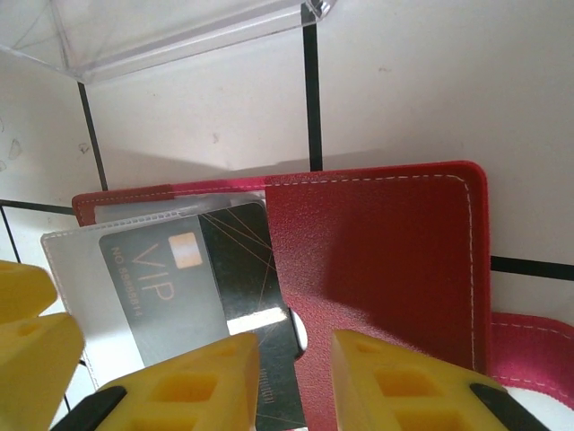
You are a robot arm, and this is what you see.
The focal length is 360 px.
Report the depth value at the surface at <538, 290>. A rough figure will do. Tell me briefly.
85 millimetres, roughly.
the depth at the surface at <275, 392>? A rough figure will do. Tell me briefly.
Somewhere near 125 millimetres.
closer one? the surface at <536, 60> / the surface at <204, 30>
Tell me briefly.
the surface at <536, 60>
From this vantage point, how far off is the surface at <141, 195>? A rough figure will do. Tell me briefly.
Around 136 millimetres.
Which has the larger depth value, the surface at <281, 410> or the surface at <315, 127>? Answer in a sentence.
The surface at <281, 410> is further.
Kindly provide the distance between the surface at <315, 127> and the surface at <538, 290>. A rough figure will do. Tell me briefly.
Estimated: 70 millimetres.
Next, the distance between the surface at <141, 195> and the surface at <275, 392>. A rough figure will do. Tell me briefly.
About 88 millimetres, straight-line.
